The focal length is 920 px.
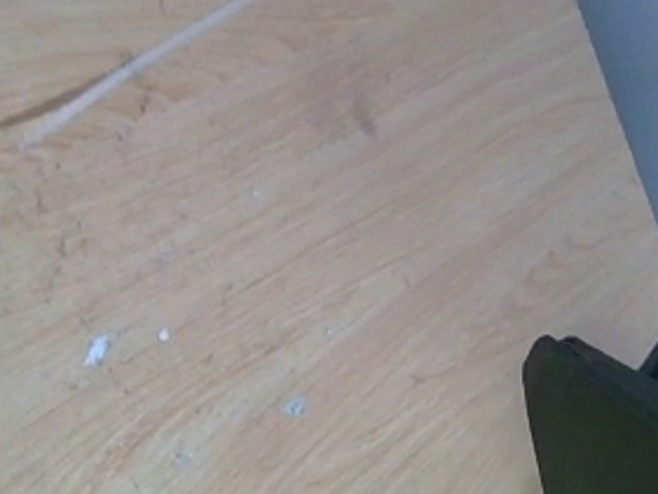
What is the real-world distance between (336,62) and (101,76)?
160 millimetres

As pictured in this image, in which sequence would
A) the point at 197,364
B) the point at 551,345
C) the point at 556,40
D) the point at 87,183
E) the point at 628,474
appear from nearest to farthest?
the point at 628,474 → the point at 551,345 → the point at 87,183 → the point at 197,364 → the point at 556,40

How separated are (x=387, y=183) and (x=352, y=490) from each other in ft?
0.572

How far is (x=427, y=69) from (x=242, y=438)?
27.4cm

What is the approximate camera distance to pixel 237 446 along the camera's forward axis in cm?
42.5

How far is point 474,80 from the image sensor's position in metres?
0.622

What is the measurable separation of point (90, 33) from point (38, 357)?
0.475ft

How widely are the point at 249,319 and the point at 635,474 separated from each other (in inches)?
13.48

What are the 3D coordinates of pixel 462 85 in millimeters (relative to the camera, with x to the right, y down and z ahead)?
(85, -105, 611)

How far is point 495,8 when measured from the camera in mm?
656

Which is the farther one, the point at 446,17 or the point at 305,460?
the point at 446,17

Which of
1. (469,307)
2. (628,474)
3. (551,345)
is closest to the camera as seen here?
(628,474)

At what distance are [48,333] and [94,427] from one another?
0.044 m

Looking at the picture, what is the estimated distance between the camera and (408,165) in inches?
21.85

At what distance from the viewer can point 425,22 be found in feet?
1.936

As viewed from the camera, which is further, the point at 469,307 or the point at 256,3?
the point at 469,307

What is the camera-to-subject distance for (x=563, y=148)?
27.43 inches

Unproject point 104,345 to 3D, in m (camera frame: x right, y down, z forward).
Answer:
(-0.095, 0.041, 0.380)

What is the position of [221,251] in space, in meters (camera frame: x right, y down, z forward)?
(-0.052, 0.002, 0.436)

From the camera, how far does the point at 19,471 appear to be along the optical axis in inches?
13.54

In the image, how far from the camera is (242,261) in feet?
1.461

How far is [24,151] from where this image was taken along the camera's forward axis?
0.367 m

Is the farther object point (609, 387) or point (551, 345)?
point (551, 345)
